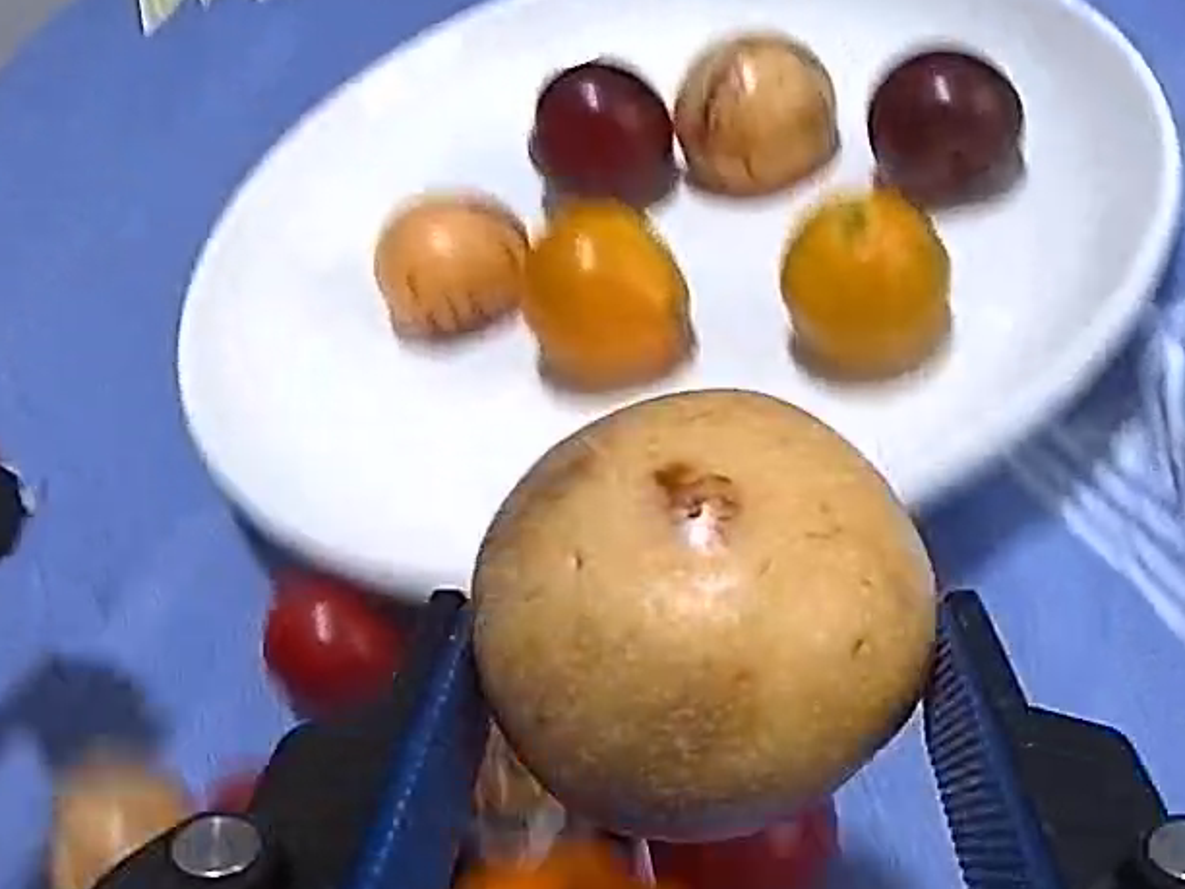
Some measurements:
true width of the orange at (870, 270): 3.5 cm
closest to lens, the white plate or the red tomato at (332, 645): the red tomato
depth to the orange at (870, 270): 24.6 cm
